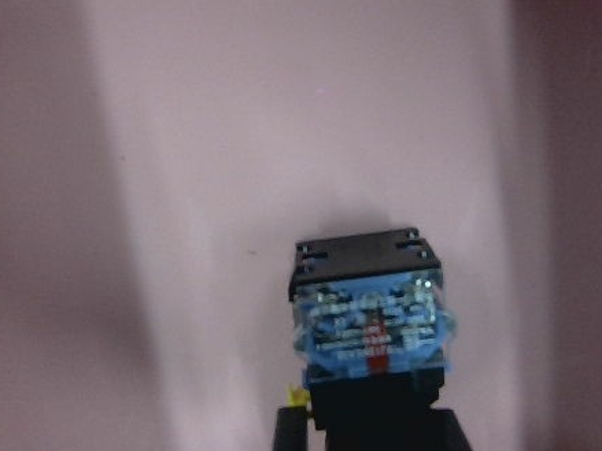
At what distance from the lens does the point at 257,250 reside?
166 mm

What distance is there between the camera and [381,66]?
152 mm

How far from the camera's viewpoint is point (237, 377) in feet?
0.582

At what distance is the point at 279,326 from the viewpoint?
173 mm

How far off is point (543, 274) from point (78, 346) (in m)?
0.126

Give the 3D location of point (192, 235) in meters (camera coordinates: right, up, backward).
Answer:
(-0.028, -0.002, -0.165)

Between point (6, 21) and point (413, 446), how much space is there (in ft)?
0.444

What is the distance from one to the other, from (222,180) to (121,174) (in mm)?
25

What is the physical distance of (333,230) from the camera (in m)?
0.164

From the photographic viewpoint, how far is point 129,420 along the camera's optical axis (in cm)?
18.2

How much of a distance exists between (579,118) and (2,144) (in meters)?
0.142

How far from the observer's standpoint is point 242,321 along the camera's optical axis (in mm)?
172

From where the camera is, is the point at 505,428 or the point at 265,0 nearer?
the point at 265,0

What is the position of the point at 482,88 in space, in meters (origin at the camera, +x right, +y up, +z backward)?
(0.044, 0.033, -0.153)

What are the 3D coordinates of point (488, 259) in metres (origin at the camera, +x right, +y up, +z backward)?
(0.049, -0.009, -0.166)

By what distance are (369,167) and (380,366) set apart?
5.0 cm

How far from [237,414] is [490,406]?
2.81 inches

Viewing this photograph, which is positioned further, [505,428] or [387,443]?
[505,428]

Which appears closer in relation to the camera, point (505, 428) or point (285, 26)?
point (285, 26)

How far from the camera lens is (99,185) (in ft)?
0.529

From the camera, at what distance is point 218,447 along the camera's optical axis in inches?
7.25
